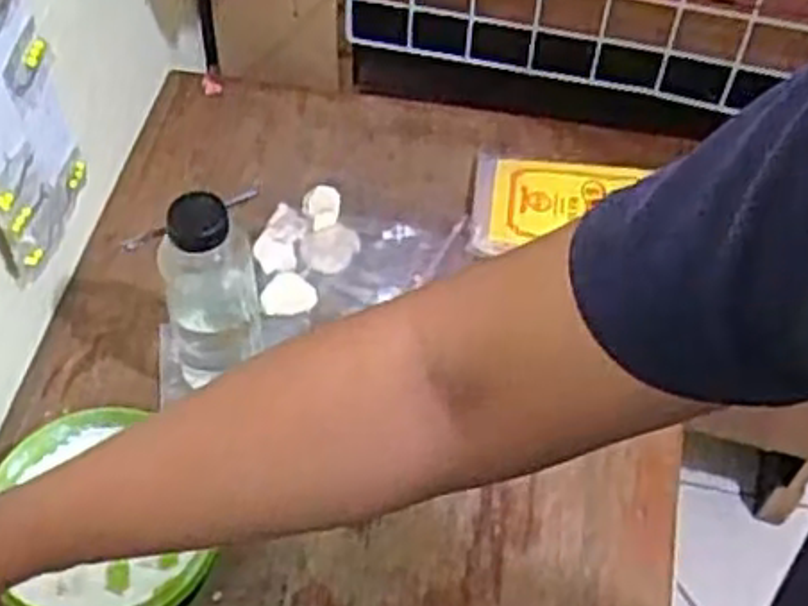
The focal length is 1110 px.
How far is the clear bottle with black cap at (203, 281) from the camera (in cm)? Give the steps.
Endpoints: (191, 190), (202, 387)
Real span ≈ 13.9 cm
Apparent span = √((202 - 191)² + (387 - 190)²) = 197 px
Distance from the camera = focal length × real span / apparent span = 1110 × 13.9 / 197 = 78.3 cm
